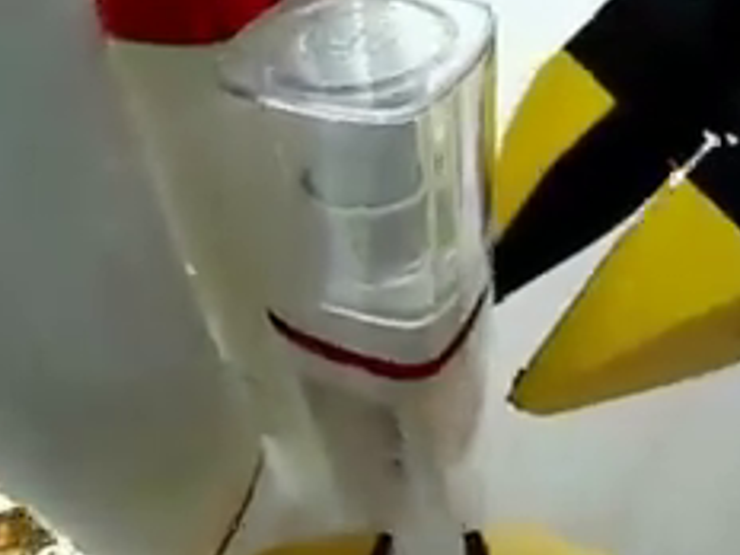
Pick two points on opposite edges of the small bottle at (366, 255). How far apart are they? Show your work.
Actual span ≈ 2.7 cm
Endpoints: (263, 255), (486, 255)
Span in pixels = 486 − 263 = 223 px
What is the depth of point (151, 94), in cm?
8.0
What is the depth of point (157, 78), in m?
0.079
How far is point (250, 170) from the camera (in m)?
0.076
